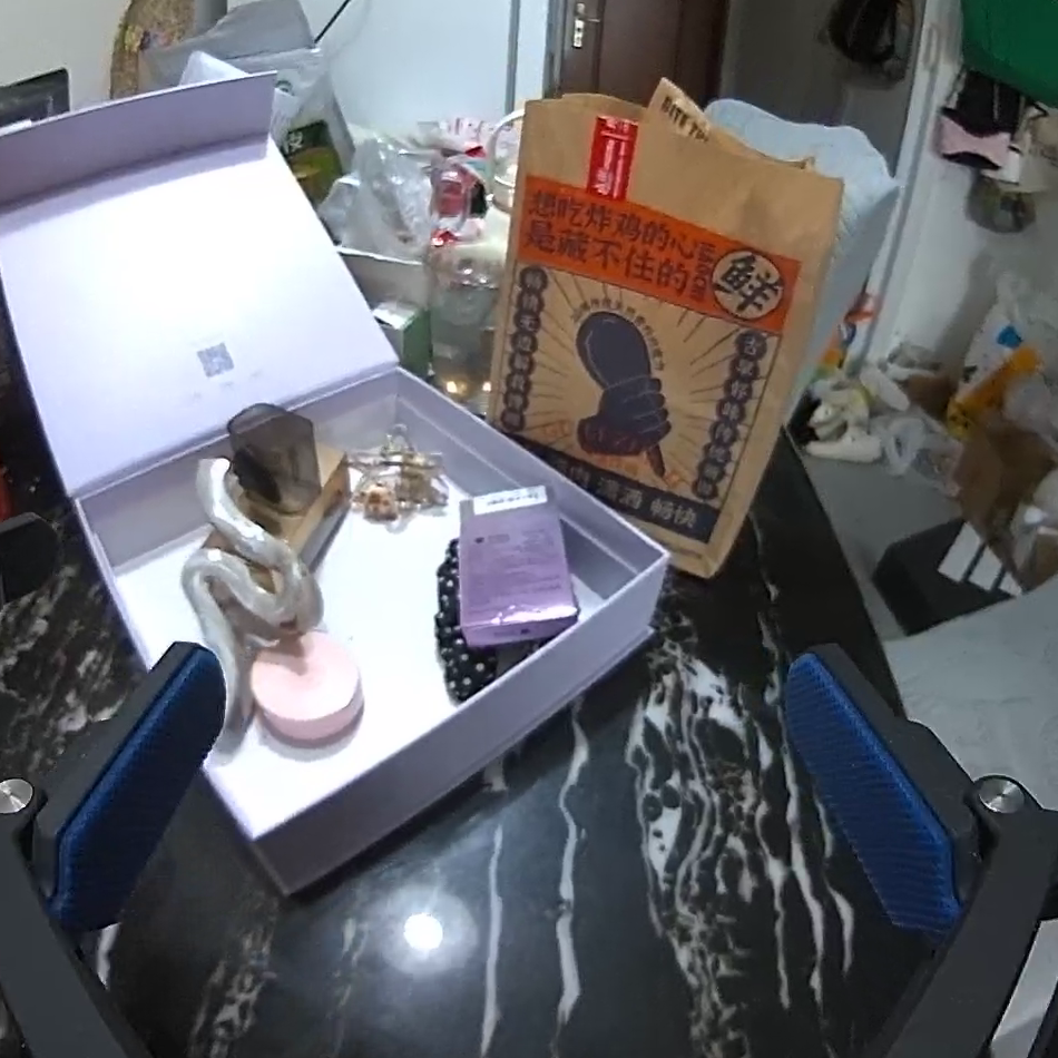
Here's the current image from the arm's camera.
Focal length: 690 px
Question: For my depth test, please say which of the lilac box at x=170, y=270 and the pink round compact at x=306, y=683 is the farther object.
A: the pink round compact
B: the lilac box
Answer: B

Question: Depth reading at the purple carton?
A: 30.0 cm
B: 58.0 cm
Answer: A

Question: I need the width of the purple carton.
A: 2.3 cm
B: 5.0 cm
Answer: B

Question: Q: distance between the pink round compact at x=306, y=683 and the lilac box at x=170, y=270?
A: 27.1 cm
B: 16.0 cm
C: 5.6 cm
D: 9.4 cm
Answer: A

